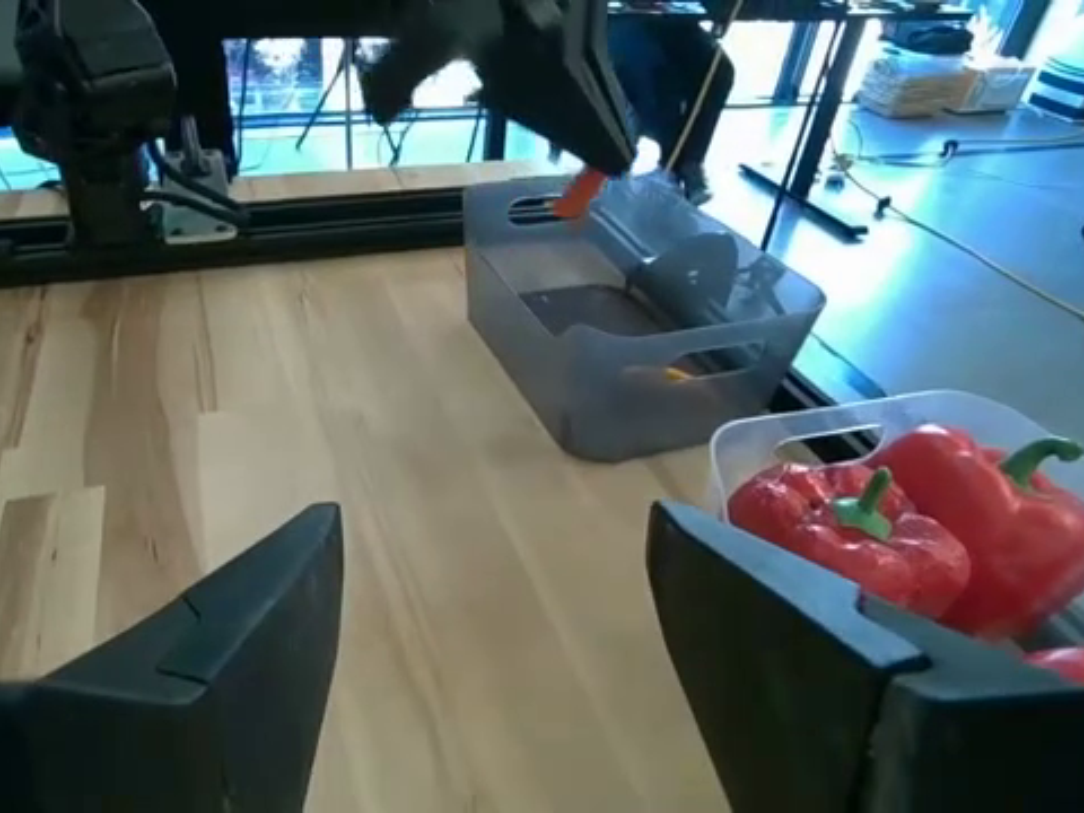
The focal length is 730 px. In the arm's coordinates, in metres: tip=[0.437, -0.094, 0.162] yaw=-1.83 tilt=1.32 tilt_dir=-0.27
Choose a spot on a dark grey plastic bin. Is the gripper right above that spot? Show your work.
Dark grey plastic bin: pixel (590, 335)
Spot straight below the gripper: below the picture
Gap right in the picture: about 0.063 m
Gap up in the picture: about 0.216 m
Picture right, in the arm's axes = (cos(yaw), sin(yaw)) = (cos(-1.83), sin(-1.83)) = (-0.256, -0.967)
Picture up, in the arm's axes = (-sin(yaw), cos(yaw)) = (0.967, -0.256)
Move = gap right * picture right + gap up * picture up = 0.063 * (-0.256, -0.967) + 0.216 * (0.967, -0.256) = (0.193, -0.116) m
New position = tip + move = (0.437, -0.094) + (0.193, -0.116) = (0.630, -0.210) m
Length of the move = sqrt(0.193^2 + (-0.116)^2) = 0.225 m
Lined up (within 0.02 m)? 0.225 >= 0.02, so no
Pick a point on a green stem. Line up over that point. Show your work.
Green stem: pixel (1051, 448)
Spot straight below the gripper: below the picture
Gap right in the picture: about 0.210 m
Gap up in the picture: about 0.125 m
Picture right, in the arm's axes = (cos(yaw), sin(yaw)) = (cos(-1.83), sin(-1.83)) = (-0.256, -0.967)
Picture up, in the arm's axes = (-sin(yaw), cos(yaw)) = (0.967, -0.256)
Move = gap right * picture right + gap up * picture up = 0.210 * (-0.256, -0.967) + 0.125 * (0.967, -0.256) = (0.067, -0.235) m
New position = tip + move = (0.437, -0.094) + (0.067, -0.235) = (0.504, -0.329) m
Length of the move = sqrt(0.067^2 + (-0.235)^2) = 0.244 m
Lined up before moving (within 0.02 m)? 0.244 >= 0.02, so no
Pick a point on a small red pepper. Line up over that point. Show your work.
Small red pepper: pixel (1037, 538)
Spot straight below the gripper: below the picture
Gap right in the picture: about 0.191 m
Gap up in the picture: about 0.094 m
Picture right, in the arm's axes = (cos(yaw), sin(yaw)) = (cos(-1.83), sin(-1.83)) = (-0.256, -0.967)
Picture up, in the arm's axes = (-sin(yaw), cos(yaw)) = (0.967, -0.256)
Move = gap right * picture right + gap up * picture up = 0.191 * (-0.256, -0.967) + 0.094 * (0.967, -0.256) = (0.042, -0.209) m
New position = tip + move = (0.437, -0.094) + (0.042, -0.209) = (0.479, -0.303) m
Length of the move = sqrt(0.042^2 + (-0.209)^2) = 0.213 m
Lined up before moving (within 0.02 m)? 0.213 >= 0.02, so no
